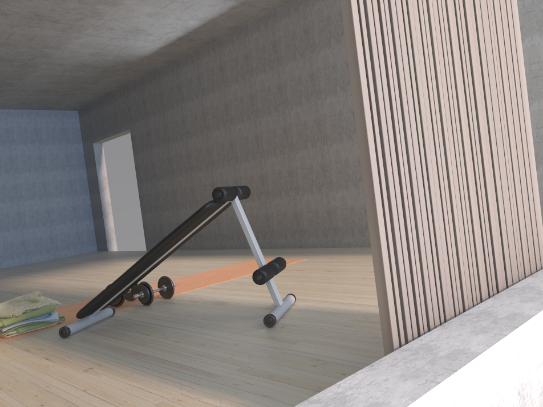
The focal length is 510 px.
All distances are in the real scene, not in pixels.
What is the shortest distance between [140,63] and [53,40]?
1.53 m

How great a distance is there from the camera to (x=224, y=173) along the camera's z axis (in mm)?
6783

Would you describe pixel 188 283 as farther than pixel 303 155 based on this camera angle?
No

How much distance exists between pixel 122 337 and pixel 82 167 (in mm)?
7706

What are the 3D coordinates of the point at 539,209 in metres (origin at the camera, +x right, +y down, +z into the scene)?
(1.06, 0.02, 2.02)

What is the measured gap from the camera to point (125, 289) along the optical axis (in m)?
3.14

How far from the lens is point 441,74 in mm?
1547

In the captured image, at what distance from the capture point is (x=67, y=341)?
2.82 m

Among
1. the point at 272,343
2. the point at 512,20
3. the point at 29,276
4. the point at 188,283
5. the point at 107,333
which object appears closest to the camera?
the point at 512,20

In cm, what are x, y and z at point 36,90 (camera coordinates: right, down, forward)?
(-370, -178, 795)

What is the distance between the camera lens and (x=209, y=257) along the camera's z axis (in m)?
6.15

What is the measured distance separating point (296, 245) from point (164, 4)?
3.01m

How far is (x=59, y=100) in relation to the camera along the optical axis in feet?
28.8

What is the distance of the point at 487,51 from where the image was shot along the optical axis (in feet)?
5.86

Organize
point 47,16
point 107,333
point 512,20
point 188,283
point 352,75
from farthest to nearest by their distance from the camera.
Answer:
point 47,16, point 188,283, point 107,333, point 512,20, point 352,75

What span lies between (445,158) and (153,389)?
52.5 inches

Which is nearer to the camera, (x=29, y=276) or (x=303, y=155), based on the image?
(x=303, y=155)

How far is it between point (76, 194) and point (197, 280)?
20.1 ft

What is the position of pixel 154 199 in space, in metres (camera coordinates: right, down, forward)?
(-1.88, -0.07, 8.12)

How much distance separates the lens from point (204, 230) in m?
7.24

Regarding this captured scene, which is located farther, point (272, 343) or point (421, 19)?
point (272, 343)

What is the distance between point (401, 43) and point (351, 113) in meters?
3.87

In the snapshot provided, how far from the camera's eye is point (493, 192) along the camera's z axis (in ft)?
5.70
